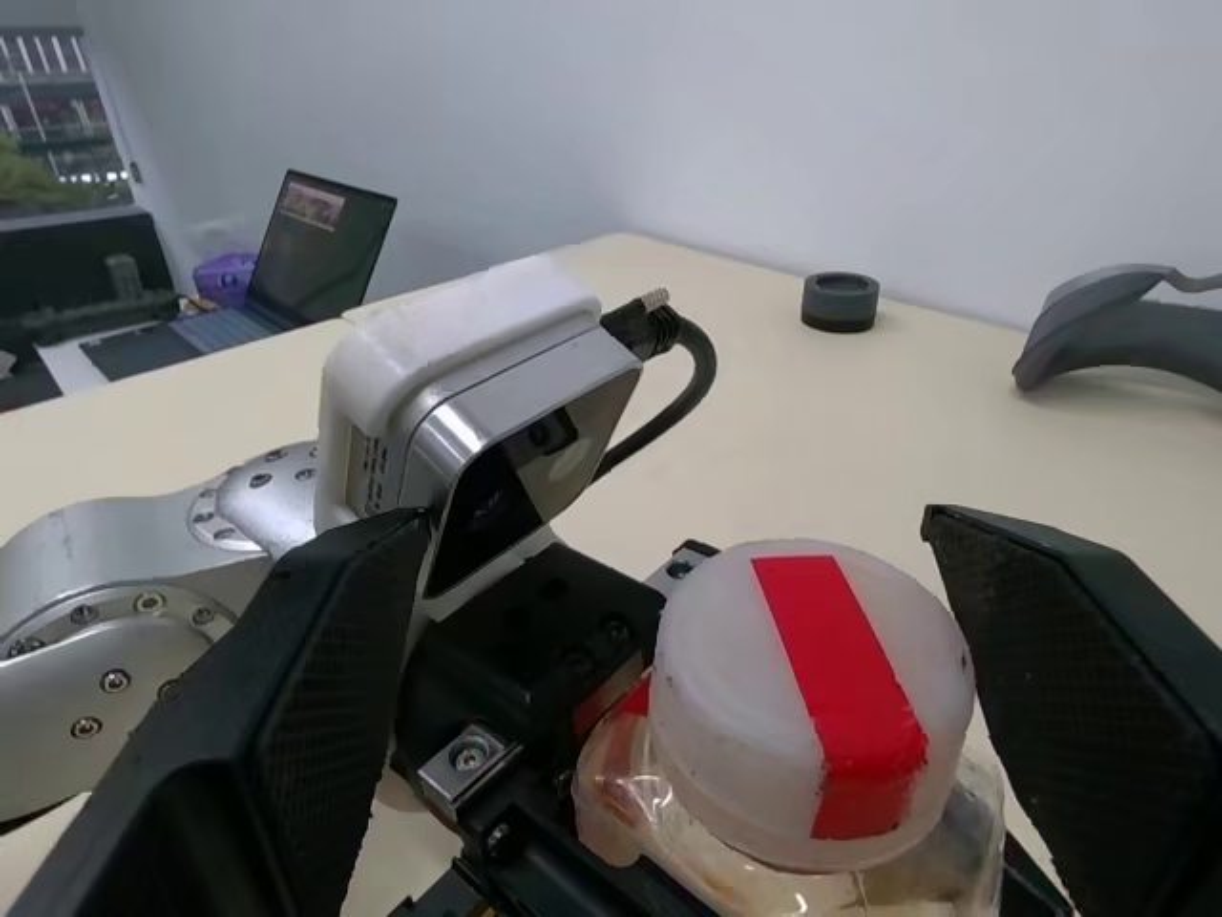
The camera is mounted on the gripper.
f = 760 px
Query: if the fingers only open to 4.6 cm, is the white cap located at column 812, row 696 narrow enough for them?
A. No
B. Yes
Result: B.
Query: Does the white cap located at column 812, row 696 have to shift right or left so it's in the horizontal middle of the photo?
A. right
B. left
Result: B.
